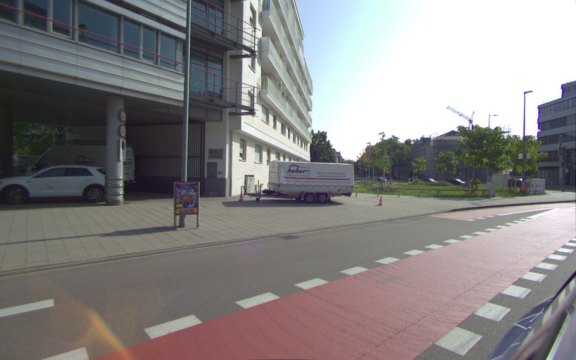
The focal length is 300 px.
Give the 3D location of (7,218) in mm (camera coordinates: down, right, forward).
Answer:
(1148, -7920, 8519)

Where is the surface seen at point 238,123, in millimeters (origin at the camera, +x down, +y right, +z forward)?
(-3036, -2680, 17688)

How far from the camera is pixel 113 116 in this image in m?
12.0

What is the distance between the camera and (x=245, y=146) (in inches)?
810

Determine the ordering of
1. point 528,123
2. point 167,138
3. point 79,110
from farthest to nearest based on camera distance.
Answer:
point 528,123 → point 167,138 → point 79,110

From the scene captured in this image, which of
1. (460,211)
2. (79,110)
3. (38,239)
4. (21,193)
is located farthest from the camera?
(79,110)

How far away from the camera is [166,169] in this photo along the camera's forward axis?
1844 centimetres

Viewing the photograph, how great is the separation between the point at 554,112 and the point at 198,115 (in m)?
91.8

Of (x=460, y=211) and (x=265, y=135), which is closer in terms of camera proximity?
(x=460, y=211)

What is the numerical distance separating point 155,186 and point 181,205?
11.7m

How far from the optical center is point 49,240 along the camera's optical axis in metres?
6.49

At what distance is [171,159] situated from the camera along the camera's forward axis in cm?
1849

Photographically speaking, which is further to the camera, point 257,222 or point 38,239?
point 257,222

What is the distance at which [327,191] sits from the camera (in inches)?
617

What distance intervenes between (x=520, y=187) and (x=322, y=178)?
26556 millimetres

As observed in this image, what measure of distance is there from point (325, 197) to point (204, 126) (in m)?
8.26

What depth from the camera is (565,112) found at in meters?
70.0

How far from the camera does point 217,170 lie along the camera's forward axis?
1764 centimetres

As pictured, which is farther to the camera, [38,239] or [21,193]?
[21,193]

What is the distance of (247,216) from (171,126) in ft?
35.2

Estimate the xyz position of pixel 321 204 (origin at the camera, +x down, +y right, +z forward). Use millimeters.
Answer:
(1313, 1825, 14701)

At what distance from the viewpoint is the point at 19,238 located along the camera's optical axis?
21.6 ft

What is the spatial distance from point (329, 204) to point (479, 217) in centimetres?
625
